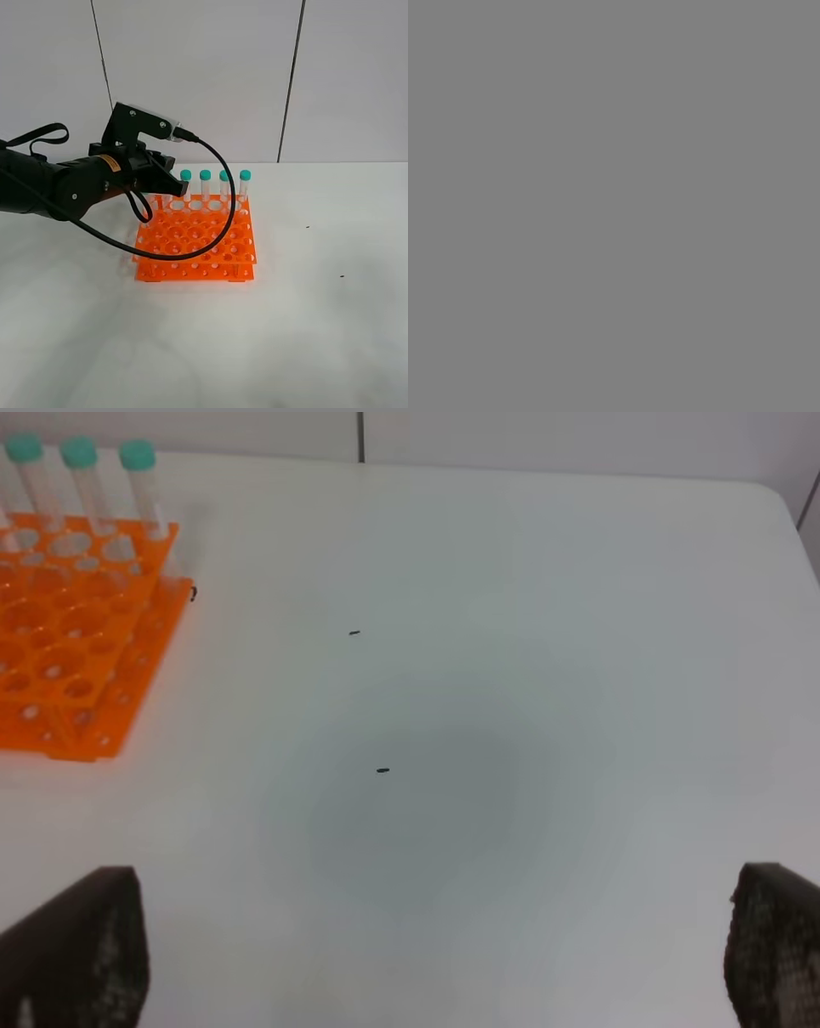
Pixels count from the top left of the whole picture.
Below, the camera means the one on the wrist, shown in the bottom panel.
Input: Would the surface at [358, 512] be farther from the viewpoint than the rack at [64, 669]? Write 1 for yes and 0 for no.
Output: 1
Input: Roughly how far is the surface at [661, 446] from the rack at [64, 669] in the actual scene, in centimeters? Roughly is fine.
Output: roughly 50cm
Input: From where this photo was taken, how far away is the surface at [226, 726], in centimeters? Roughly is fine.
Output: roughly 48cm
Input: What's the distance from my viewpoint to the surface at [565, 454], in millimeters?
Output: roughly 663mm
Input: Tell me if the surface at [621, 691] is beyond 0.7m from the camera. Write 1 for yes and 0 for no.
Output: 0
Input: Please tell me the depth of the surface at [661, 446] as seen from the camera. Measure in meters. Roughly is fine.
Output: roughly 0.65m
